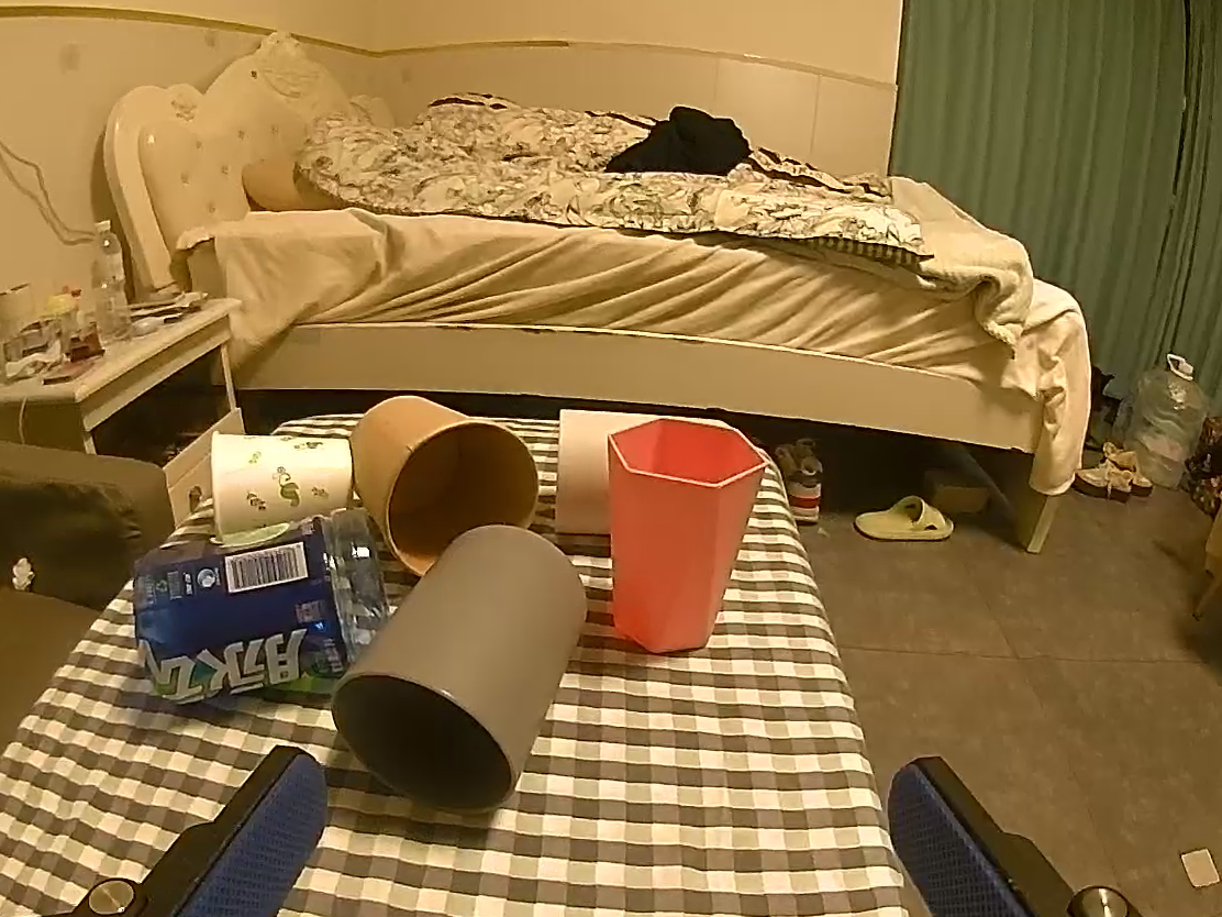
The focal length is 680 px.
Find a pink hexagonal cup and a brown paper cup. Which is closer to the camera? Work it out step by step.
Pink hexagonal cup: at (684, 537), depth ≈ 28.1 cm
Brown paper cup: at (447, 493), depth ≈ 40.5 cm
Comparison: 28.1 < 40.5
Closer: pink hexagonal cup
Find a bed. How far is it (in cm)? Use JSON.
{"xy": [612, 295], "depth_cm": 118.0}
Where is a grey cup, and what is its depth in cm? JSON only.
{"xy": [464, 669], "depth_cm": 21.4}
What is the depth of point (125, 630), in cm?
29.5
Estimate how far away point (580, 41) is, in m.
2.03
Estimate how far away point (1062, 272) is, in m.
2.38
